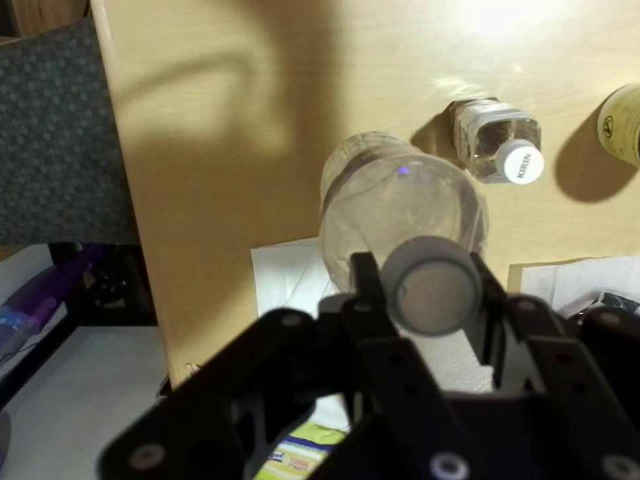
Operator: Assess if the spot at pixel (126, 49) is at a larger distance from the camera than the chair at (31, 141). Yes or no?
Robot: no
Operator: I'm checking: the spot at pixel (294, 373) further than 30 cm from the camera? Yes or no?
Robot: no
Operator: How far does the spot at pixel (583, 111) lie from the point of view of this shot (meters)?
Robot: about 0.547 m
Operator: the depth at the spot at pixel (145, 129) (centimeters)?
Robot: about 60.7 cm
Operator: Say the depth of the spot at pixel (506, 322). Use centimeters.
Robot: about 12.4 cm
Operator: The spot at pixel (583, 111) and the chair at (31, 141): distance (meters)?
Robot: about 0.918 m
